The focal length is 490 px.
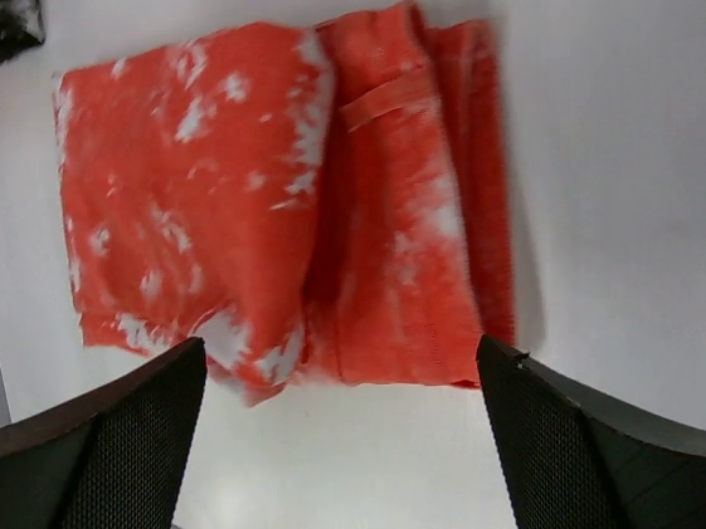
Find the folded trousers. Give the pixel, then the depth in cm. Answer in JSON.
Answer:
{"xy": [287, 191], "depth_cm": 21.3}

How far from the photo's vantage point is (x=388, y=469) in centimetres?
31.0

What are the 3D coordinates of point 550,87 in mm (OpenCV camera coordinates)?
(88, -79, 221)

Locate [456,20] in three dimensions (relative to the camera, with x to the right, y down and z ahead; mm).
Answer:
(50, -118, 241)

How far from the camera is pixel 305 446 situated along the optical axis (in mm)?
351

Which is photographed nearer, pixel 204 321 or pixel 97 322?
pixel 204 321

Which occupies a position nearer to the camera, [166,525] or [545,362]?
[166,525]

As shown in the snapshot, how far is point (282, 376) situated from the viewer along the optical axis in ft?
0.735

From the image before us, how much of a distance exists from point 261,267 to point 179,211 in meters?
0.081

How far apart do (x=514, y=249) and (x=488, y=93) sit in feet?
0.242

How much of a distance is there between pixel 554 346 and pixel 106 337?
344 millimetres

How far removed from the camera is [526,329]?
0.244 m

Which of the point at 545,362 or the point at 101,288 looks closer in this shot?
the point at 545,362

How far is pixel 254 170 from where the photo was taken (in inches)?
8.42

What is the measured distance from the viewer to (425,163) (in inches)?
8.82

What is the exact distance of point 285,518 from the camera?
14.91 inches

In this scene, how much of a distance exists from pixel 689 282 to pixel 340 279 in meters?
0.157

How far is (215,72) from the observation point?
0.232m
